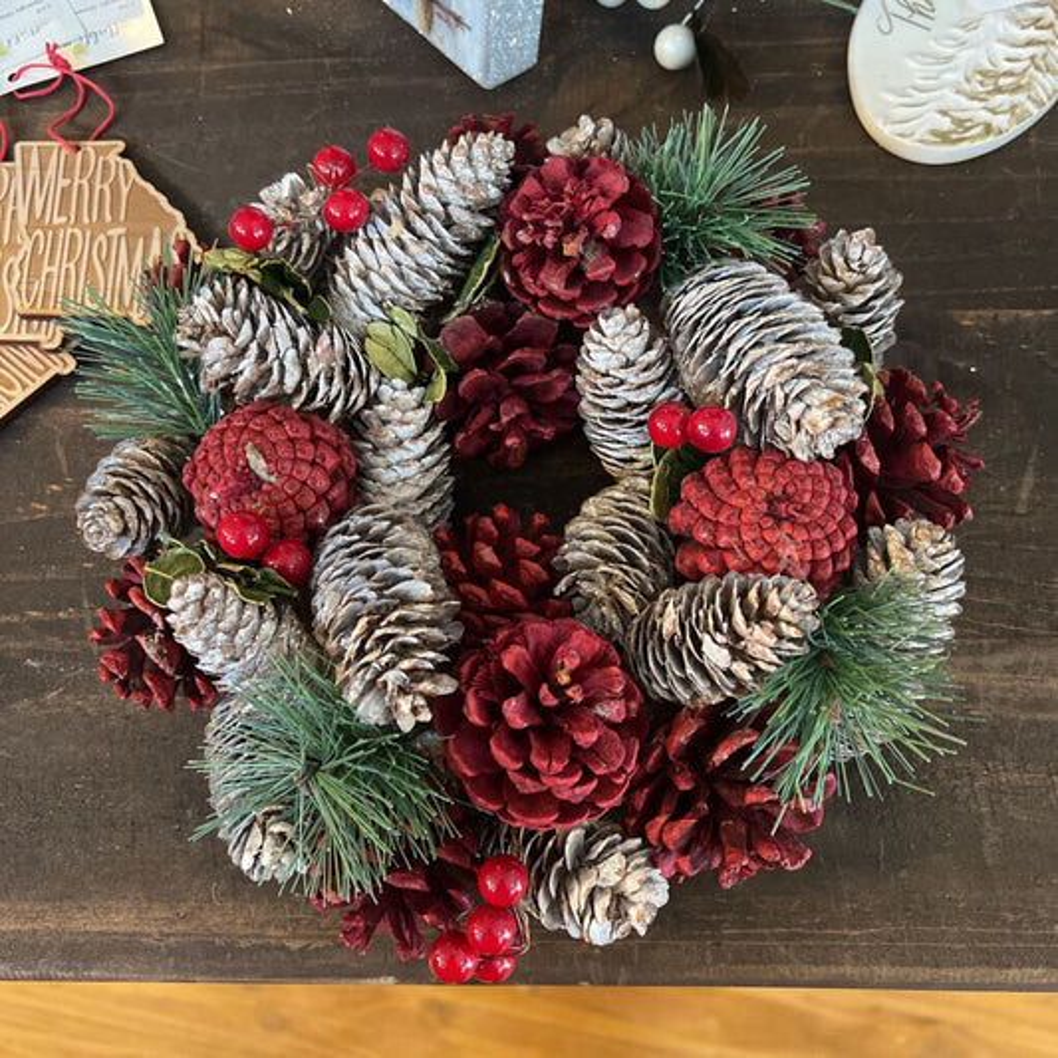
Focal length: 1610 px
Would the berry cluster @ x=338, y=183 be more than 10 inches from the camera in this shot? yes
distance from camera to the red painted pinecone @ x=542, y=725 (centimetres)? 42.2 centimetres
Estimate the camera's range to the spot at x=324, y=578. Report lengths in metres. 0.448 metres
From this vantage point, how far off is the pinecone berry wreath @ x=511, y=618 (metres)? 0.465 metres
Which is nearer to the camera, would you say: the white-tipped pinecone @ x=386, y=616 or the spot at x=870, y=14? the white-tipped pinecone @ x=386, y=616
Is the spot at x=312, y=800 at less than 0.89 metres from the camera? yes
